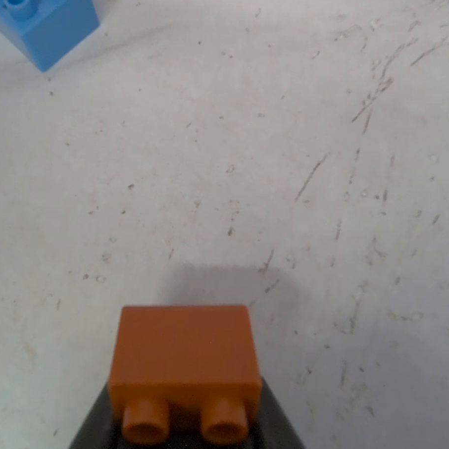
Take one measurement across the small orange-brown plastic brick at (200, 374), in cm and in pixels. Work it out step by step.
Real span ≈ 3.2 cm
Endpoints: (110, 374), (260, 374)
Span in the image = 260 - 110 = 150 px
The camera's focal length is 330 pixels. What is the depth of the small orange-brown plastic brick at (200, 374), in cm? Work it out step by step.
Depth = focal length × real span / span in the image = 330 × 3.2 / 150 = 7.0 cm
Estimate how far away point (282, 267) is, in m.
0.110
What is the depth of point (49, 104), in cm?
13.0
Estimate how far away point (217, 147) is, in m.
0.123
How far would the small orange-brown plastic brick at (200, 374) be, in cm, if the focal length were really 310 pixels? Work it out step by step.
Depth = focal length × real span / span in the image = 310 × 3.2 / 150 = 6.6 cm
